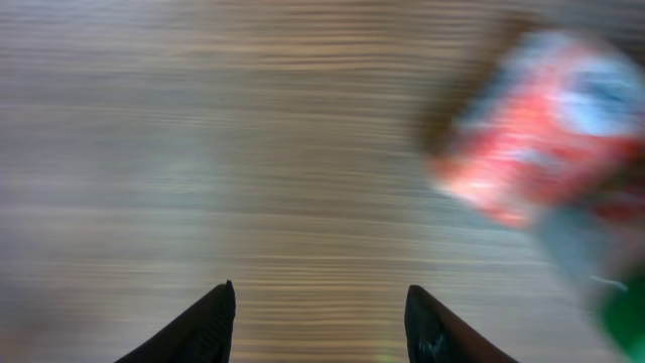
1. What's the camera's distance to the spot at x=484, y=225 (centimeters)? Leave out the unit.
19.3
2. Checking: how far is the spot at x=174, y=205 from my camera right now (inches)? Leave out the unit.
7.3
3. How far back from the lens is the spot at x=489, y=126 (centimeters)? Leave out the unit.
14.2
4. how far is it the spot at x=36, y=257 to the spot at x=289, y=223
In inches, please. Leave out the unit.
6.8
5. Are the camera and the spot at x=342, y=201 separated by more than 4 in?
Yes
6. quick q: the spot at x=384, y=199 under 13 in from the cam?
Yes
